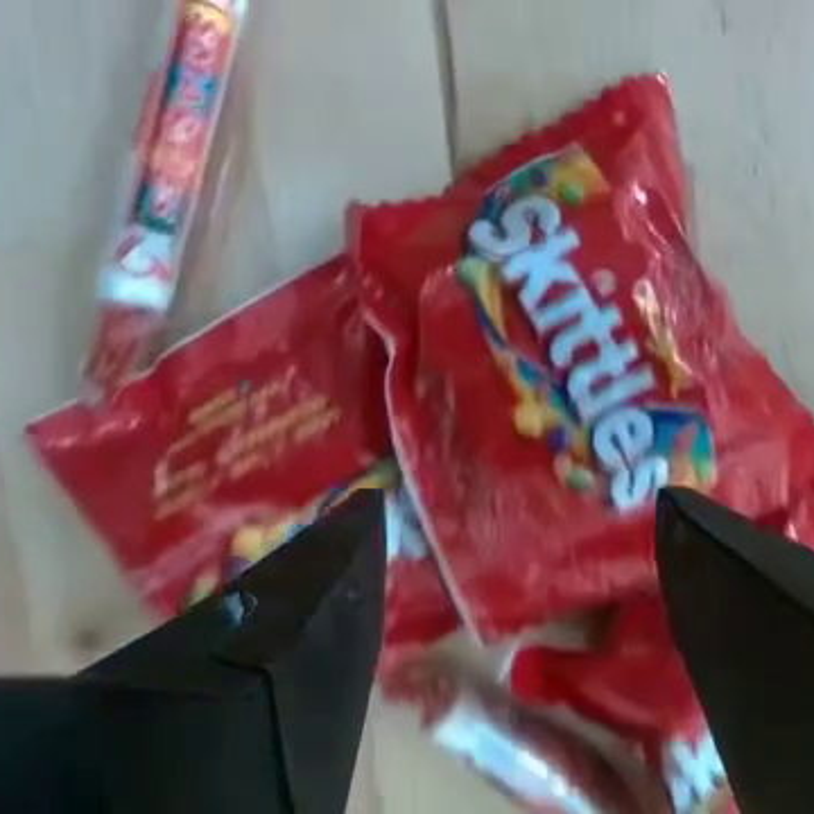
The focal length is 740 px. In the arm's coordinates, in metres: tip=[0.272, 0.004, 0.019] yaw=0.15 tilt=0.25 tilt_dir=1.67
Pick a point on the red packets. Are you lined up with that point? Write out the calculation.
Red packets: at (546, 473)
Going straight down, the gripper lands at: (532, 504)
Error right in the picture ≈ 0.003 m
Error up in the picture ≈ 0.006 m
Picture right, in the arm's axes = (cos(yaw), sin(yaw)) = (cos(0.15), sin(0.15)) = (0.989, 0.149)
Picture up, in the arm's axes = (-sin(yaw), cos(yaw)) = (-0.149, 0.989)
Move = error right × picture right + error up × picture up = 0.003 × (0.989, 0.149) + 0.006 × (-0.149, 0.989) = (0.002, 0.006) m
Goal = tip + move = (0.272, 0.004) + (0.002, 0.006) = (0.274, 0.010) m
Distance to move = √(0.002² + 0.006²) = 0.006 m
Lined up (within 0.02 m)? 0.006 < 0.02, so yes
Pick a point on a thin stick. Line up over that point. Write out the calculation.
Thin stick: at (159, 157)
Going straight down, the gripper lands at: (532, 504)
Error right in the picture ≈ -0.062 m
Error up in the picture ≈ 0.057 m
Picture right, in the arm's axes = (cos(yaw), sin(yaw)) = (cos(0.15), sin(0.15)) = (0.989, 0.149)
Picture up, in the arm's axes = (-sin(yaw), cos(yaw)) = (-0.149, 0.989)
Move = error right × picture right + error up × picture up = -0.062 × (0.989, 0.149) + 0.057 × (-0.149, 0.989) = (-0.070, 0.047) m
Goal = tip + move = (0.272, 0.004) + (-0.070, 0.047) = (0.202, 0.051) m
Distance to move = √((-0.070)² + 0.047²) = 0.084 m
Lined up to begin with (within 0.02 m)? 0.084 ≥ 0.02, so no
